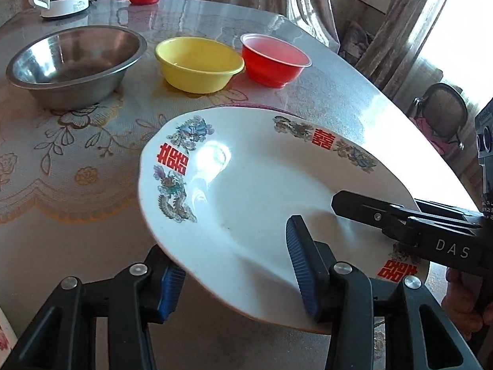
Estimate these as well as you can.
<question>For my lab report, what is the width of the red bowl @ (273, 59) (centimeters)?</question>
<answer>9.2 cm</answer>
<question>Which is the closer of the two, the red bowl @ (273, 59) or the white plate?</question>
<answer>the white plate</answer>
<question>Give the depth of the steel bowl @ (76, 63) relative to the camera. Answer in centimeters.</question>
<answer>24.5 cm</answer>
